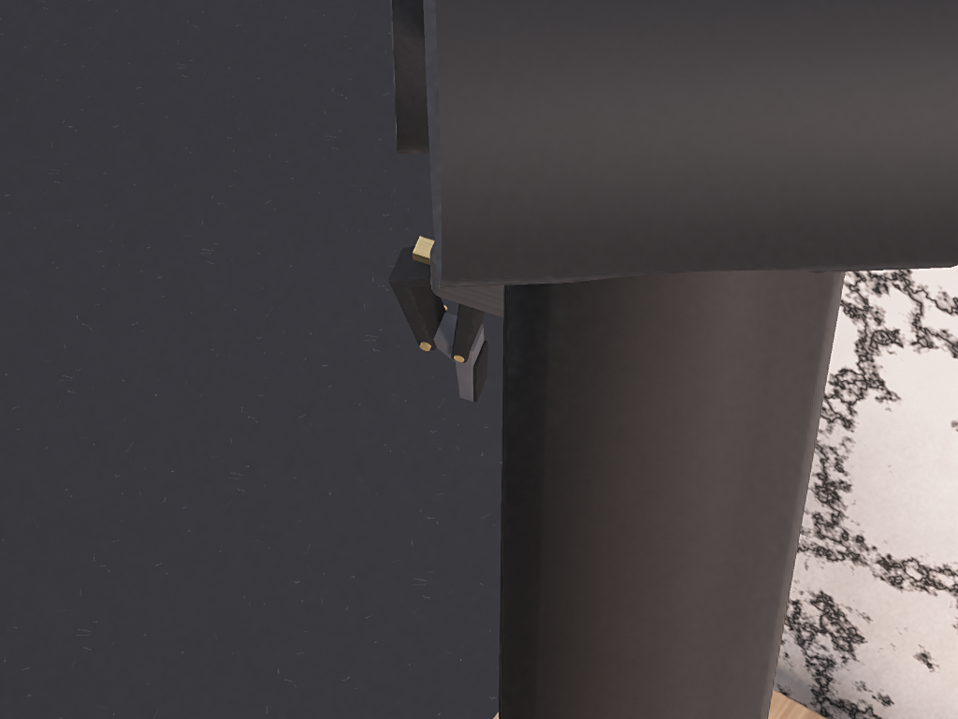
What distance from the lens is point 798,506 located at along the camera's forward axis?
405 mm

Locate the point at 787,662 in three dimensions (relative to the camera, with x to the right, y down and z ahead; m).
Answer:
(0.155, 0.152, 0.986)

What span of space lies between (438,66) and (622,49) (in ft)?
0.093

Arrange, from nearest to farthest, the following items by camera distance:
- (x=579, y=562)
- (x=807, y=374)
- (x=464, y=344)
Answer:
(x=807, y=374), (x=579, y=562), (x=464, y=344)

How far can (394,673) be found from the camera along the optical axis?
193.3 cm

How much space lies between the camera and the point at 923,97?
0.303 m

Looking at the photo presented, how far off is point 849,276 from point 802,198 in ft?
1.584

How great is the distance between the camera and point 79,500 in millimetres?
2073

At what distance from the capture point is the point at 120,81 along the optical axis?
2.519 meters

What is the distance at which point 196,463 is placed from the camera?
210.6cm

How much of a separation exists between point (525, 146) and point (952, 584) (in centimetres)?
61.7

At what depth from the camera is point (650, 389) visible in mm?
357

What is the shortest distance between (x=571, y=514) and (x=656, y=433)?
0.033m

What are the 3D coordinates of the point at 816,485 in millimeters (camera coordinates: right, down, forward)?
(152, 57, 883)

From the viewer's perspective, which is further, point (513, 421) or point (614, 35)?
point (513, 421)

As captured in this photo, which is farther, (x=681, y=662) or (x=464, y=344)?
(x=464, y=344)

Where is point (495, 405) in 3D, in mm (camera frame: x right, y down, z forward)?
(18, 51, 2162)

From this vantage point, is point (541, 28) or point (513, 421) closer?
point (541, 28)

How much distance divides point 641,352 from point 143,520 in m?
1.755

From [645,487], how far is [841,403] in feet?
1.569

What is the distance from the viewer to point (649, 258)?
1.068 feet

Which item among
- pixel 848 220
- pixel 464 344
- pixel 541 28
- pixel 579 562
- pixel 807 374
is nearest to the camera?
pixel 541 28

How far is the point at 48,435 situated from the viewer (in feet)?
6.990
